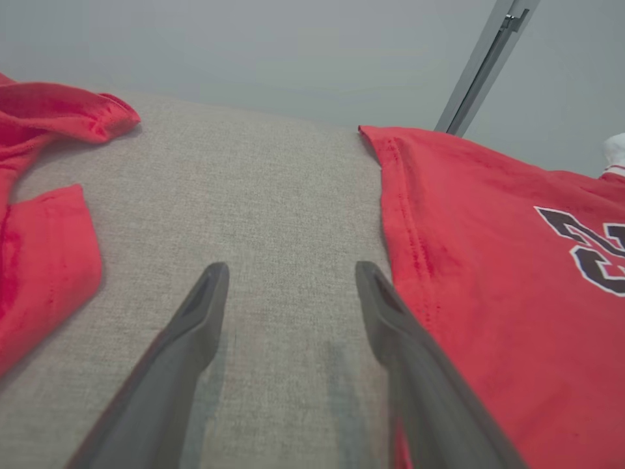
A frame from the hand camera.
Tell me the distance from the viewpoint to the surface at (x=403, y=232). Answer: The depth is 17.9 cm.
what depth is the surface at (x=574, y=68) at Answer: The surface at (x=574, y=68) sits about 57.2 cm away.
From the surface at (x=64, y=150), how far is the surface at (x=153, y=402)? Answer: ~20.0 cm
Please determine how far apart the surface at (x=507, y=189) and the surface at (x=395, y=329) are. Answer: 24.4 cm
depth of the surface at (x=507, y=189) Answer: It's about 26.7 cm away.
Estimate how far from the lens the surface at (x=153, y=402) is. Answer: Close to 6.0 cm.
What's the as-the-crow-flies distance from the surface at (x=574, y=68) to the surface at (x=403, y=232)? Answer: Close to 64.5 cm.
